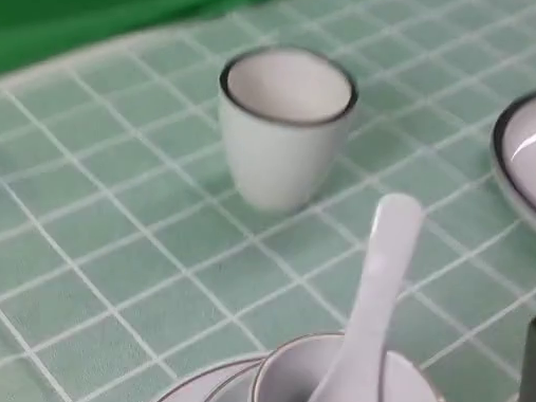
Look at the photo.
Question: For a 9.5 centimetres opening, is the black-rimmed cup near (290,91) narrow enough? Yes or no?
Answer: Yes

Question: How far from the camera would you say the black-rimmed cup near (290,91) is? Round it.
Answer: That's 56 centimetres.

